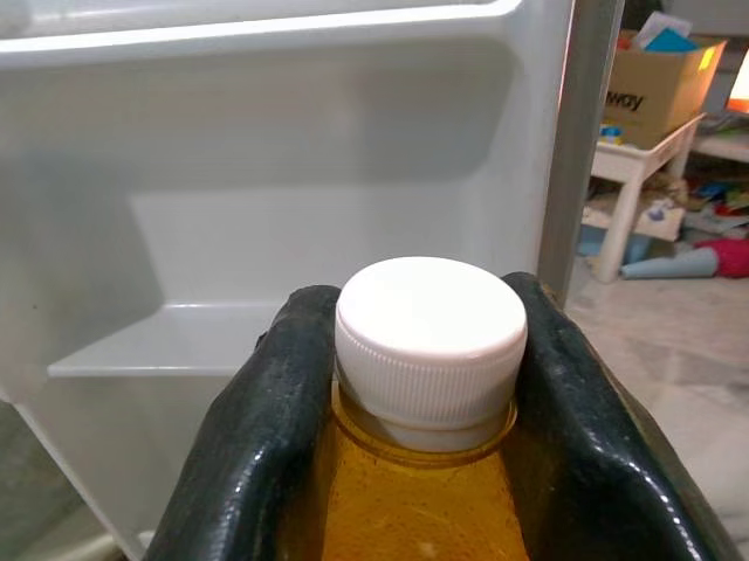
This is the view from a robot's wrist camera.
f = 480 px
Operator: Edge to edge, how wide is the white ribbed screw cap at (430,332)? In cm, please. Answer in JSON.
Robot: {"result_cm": 2.7}
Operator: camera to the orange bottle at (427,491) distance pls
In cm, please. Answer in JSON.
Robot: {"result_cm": 6.9}
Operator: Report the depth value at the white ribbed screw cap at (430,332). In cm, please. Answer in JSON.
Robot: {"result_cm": 6.4}
